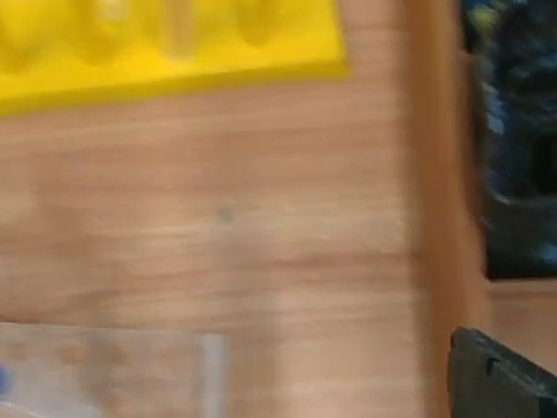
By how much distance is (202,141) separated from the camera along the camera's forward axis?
31.7 centimetres

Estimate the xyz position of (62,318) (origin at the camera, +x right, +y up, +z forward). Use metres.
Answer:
(-0.084, -0.042, 0.295)

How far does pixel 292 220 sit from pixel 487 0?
0.11 metres

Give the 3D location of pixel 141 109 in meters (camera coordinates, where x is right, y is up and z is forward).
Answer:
(-0.056, 0.040, 0.317)

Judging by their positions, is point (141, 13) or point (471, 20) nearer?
point (471, 20)

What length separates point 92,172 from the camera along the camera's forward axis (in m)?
0.31

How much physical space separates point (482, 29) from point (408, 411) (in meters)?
0.15

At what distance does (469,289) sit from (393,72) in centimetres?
10.8

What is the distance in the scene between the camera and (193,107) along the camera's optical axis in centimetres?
32.0

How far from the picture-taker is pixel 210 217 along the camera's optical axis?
0.31m

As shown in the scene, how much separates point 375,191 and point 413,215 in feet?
0.06

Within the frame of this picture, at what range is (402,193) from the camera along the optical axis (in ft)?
1.06

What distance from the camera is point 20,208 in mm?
302

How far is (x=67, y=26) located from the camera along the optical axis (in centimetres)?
30.5

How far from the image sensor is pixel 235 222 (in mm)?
311

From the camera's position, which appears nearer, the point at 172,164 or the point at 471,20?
the point at 471,20

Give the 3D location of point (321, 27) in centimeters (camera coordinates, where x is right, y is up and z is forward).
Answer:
(1.7, 7.3, 31.9)

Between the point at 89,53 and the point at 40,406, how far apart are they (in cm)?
13.5

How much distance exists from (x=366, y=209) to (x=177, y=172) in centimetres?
7.8

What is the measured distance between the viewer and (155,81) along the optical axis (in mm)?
307
